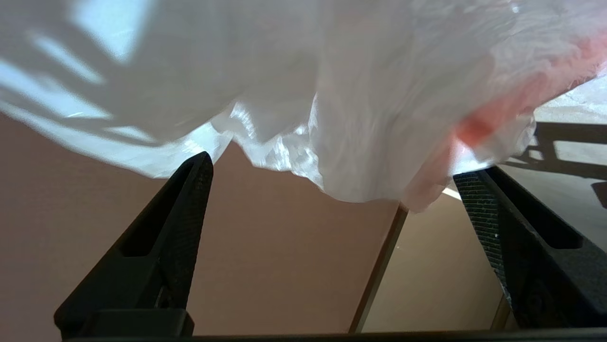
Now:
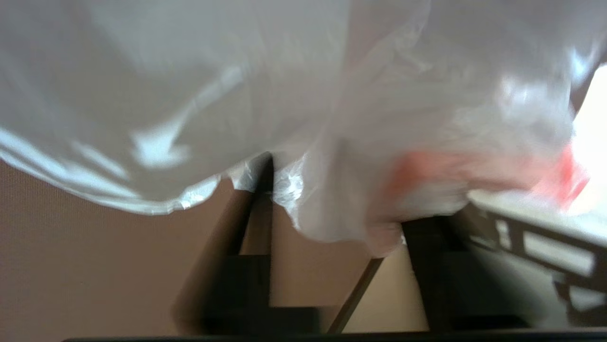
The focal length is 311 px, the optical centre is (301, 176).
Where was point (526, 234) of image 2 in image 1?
[557, 144]
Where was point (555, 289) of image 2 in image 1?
[596, 195]
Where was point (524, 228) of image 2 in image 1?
[554, 139]
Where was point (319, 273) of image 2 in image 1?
[352, 219]
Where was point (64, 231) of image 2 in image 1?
[109, 211]
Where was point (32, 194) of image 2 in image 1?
[73, 181]
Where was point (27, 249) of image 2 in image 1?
[81, 231]
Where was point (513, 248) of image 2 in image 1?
[545, 157]
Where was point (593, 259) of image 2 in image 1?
out of view
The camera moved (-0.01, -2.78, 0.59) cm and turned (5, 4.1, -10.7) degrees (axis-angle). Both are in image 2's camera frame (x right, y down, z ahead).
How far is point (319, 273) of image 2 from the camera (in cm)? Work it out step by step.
In image 1: (352, 219)
Lens distortion: small
With the camera's turn undone = (352, 219) rotated by (-5, -4.1, 10.7) degrees = (319, 253)
Parallax in y = 253 - 273 = -20 px
Pixels from centre = 253 - 176 = 77 px
Depth = (focal length * move down - pixels from centre * move ahead) / parallax = (311 * (-2.78) - 77 * 0.59) / (-20) = (-864.58 - 45.43) / (-20) = -910.01 / (-20) = 45.5 cm
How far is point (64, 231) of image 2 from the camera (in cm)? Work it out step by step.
In image 1: (109, 211)
Lens distortion: small
With the camera's turn undone = (109, 211) rotated by (-5, -4.1, 10.7) degrees = (69, 200)
Parallax in y = 200 - 231 = -31 px
Pixels from centre = 200 - 176 = 24 px
Depth = (focal length * move down - pixels from centre * move ahead) / parallax = (311 * (-2.78) - 24 * 0.59) / (-31) = (-864.58 - 14.16) / (-31) = -878.74 / (-31) = 28.3 cm
